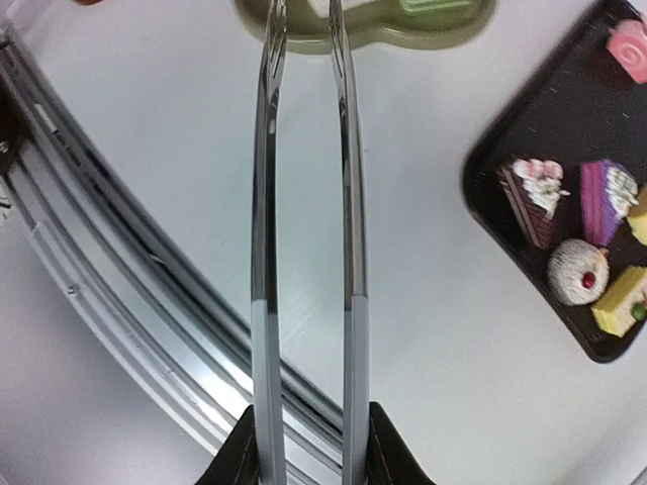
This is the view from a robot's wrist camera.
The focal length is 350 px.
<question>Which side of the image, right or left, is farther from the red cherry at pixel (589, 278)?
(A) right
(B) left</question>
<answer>(B) left</answer>
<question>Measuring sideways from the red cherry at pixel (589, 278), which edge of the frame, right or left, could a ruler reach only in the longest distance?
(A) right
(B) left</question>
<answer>(B) left</answer>
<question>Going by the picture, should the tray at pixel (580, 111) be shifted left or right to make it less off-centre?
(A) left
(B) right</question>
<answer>(A) left</answer>
